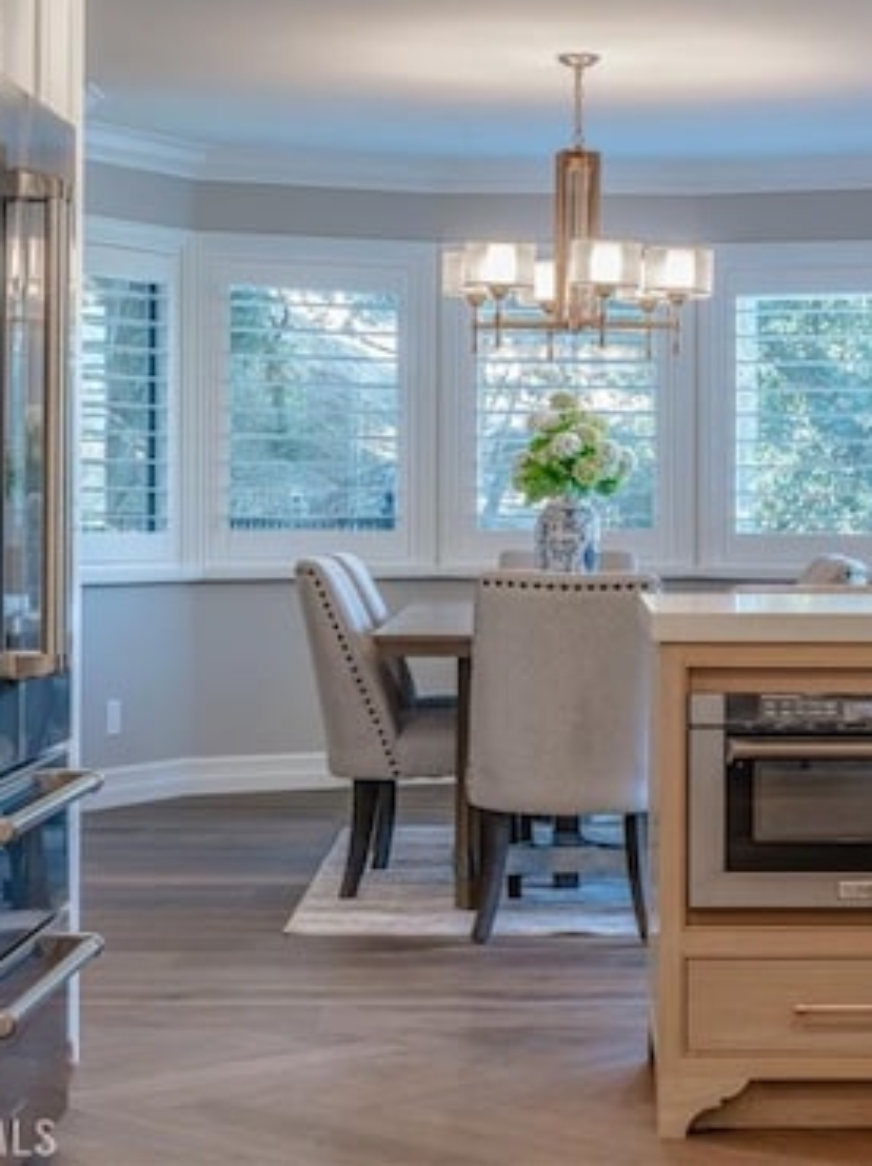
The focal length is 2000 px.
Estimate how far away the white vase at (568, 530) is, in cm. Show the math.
Edge pixels: (568, 495), (568, 573)
Actual span: about 24.1 cm
Span in pixels = 573 - 495 = 78 px
Distance from the camera = focal length * actual span / span in pixels = 2000 * 24.1 / 78 = 617.9 cm
